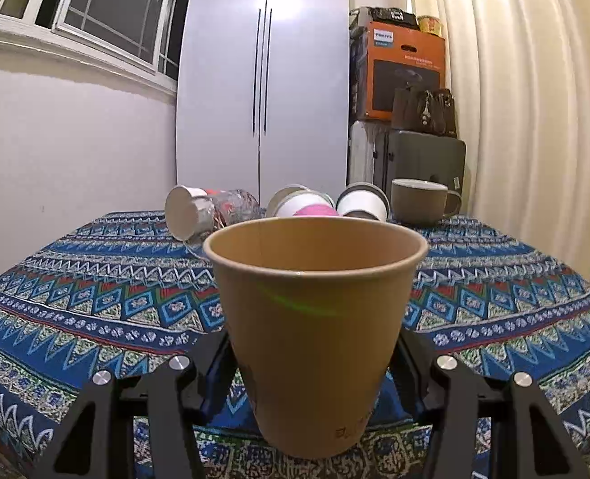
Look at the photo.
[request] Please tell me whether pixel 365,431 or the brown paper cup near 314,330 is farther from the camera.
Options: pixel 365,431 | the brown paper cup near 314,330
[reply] pixel 365,431
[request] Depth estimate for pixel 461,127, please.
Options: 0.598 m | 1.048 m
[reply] 1.048 m
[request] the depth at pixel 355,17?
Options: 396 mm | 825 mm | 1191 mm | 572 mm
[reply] 1191 mm
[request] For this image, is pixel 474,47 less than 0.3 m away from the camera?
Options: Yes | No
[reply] No
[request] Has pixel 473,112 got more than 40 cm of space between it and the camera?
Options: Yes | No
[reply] Yes
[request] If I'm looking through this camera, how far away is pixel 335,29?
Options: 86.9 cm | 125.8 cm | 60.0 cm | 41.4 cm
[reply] 125.8 cm
